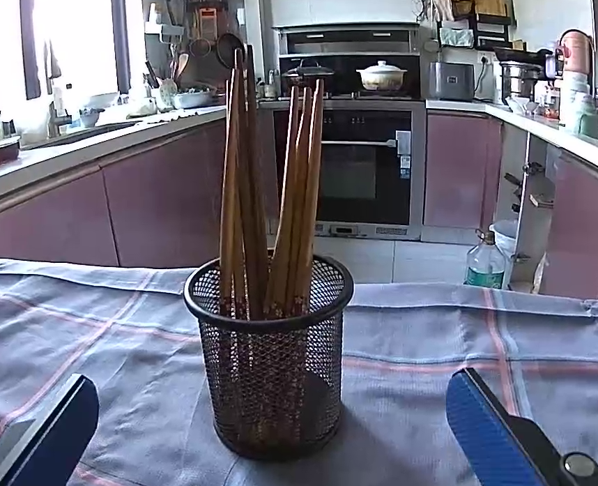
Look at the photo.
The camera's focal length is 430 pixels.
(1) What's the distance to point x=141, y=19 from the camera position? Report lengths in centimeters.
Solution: 203.4 cm
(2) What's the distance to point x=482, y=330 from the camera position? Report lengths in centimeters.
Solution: 32.5 cm
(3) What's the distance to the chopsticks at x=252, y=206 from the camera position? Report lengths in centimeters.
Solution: 25.9 cm
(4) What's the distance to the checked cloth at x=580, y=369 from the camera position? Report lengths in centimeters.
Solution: 26.9 cm
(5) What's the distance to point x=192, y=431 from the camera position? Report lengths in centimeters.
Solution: 24.7 cm
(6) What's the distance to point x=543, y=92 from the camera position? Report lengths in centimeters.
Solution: 152.1 cm
